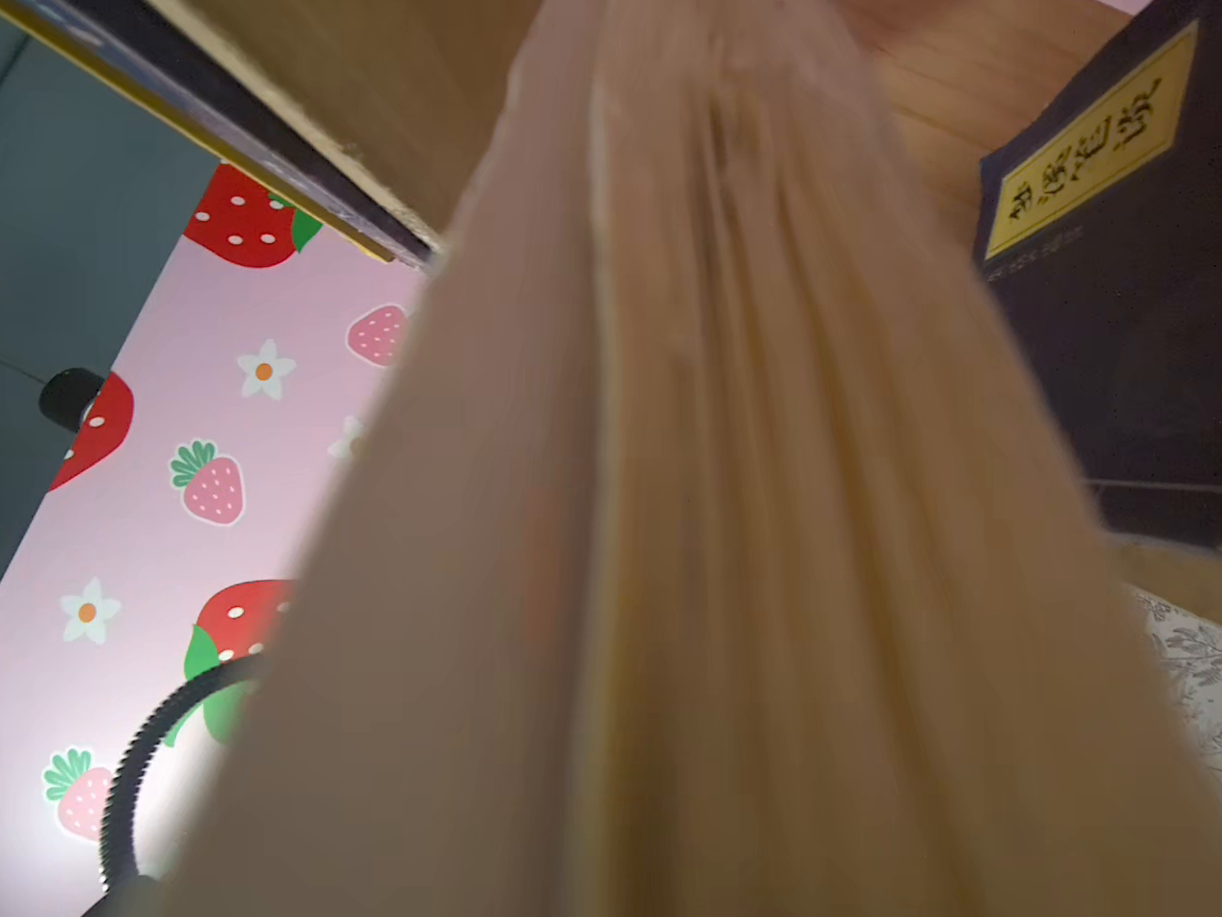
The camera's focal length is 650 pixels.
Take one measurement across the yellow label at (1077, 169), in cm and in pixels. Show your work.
Real span: about 8.2 cm
Edge pixels: (988, 244), (1187, 78)
Span in pixels = sqrt((1187 - 988)^2 + (244 - 78)^2) = 259 px
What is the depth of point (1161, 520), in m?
0.119
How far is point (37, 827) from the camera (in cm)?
64.4
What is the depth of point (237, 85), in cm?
12.7
